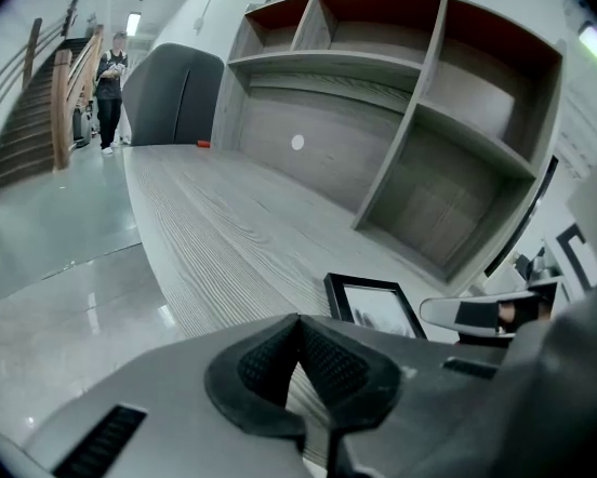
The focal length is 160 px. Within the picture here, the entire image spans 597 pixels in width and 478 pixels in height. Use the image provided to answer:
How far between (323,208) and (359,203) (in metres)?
0.13

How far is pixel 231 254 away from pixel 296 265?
7.8cm

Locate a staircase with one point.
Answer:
(27, 120)

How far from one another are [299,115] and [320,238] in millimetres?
437

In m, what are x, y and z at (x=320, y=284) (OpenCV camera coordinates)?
(0.026, 0.053, 0.185)

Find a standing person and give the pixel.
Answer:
(113, 71)

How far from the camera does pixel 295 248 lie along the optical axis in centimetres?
22.6

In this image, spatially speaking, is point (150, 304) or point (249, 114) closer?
point (150, 304)

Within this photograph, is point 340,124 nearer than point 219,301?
No

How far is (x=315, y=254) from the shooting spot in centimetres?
22.7

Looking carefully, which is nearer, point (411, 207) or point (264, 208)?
point (264, 208)

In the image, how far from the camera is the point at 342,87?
1.087 feet

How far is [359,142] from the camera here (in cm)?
38.1

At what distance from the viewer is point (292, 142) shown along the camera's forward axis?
1.624 feet

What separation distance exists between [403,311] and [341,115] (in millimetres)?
481

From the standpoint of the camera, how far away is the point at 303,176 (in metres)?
0.51

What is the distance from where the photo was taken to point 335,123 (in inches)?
15.67

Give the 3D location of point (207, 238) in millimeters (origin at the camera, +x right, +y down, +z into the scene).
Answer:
(-112, 0, 185)

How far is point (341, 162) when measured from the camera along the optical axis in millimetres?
430
